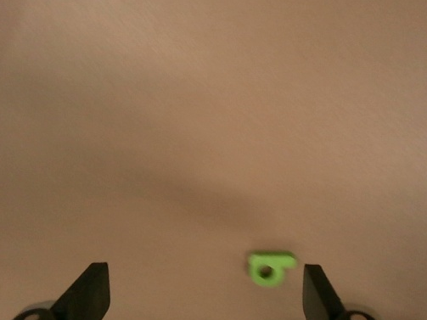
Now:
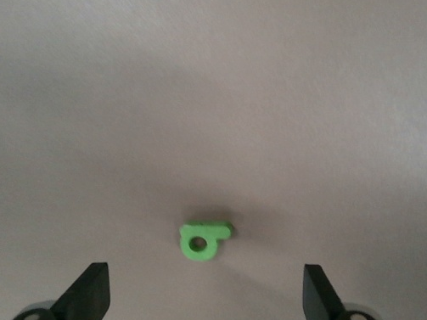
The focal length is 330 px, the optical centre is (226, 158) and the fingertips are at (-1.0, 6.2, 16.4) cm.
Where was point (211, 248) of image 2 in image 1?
[278, 275]
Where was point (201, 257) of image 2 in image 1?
[269, 284]
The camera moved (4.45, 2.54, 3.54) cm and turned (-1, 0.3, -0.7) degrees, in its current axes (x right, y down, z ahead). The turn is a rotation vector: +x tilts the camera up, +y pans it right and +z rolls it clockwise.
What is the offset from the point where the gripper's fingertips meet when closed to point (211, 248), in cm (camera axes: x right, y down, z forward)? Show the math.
In image 1: (278, 275)
Lens distortion: small
Without the rotation = (278, 275) rotated by (1, -0.3, 0.7) degrees = (275, 269)
Parallax in x = 275 − 211 = 64 px
Pixels from centre = 275 − 226 = 49 px
Depth = (focal length × move right − pixels from centre × move ahead) / parallax = (330 × 4.45 − 49 × 3.54) / 64 = (1468.5 − 173.46) / 64 = 1295.04 / 64 = 20.2 cm
Right of the camera = (x − centre x) × depth / focal length = (211 − 226) × 20.2 / 330 = -0.9 cm
Down from the camera = (y − centre y) × depth / focal length = (248 − 158) × 20.2 / 330 = 5.5 cm
Offset = (right, down, depth) − fingertips = (-0.9, 5.5, 20.2) − (-1.0, 6.2, 16.4) = (0.1, -0.7, 3.8) cm
Would the fingertips close on that exact spot? no
